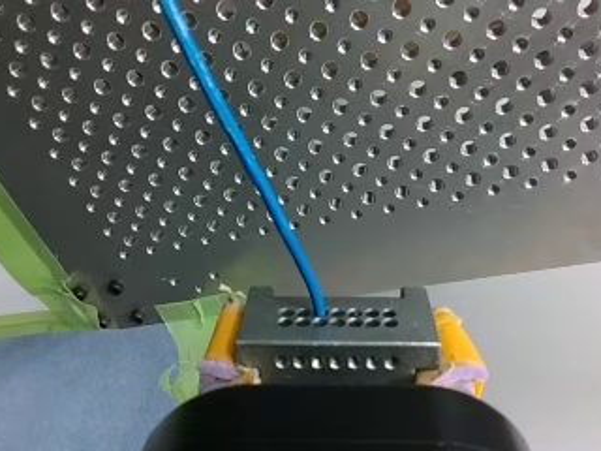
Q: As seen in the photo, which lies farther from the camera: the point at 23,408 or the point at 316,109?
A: point at 23,408
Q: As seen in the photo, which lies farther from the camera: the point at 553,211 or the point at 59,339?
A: point at 59,339
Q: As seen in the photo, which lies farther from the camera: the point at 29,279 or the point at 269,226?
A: point at 29,279
